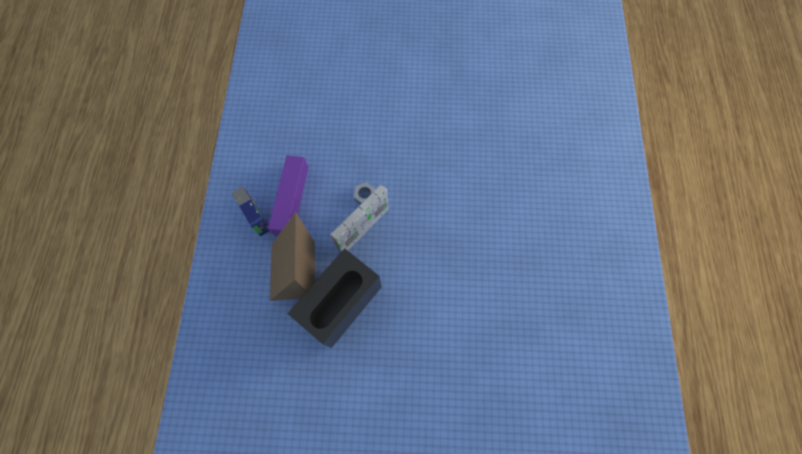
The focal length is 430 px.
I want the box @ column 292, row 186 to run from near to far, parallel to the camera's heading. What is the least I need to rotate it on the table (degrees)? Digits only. 7
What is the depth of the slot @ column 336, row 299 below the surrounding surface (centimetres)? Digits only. 4
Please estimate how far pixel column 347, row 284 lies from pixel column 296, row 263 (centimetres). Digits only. 9
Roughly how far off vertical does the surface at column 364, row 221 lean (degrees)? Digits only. 0
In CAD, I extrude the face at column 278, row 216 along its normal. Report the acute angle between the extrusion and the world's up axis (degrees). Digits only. 0
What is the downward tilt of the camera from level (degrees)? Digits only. 71
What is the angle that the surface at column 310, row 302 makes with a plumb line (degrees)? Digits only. 89
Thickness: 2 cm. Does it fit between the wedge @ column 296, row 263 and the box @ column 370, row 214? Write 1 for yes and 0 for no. 1
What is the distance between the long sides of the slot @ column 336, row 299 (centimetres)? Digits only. 2
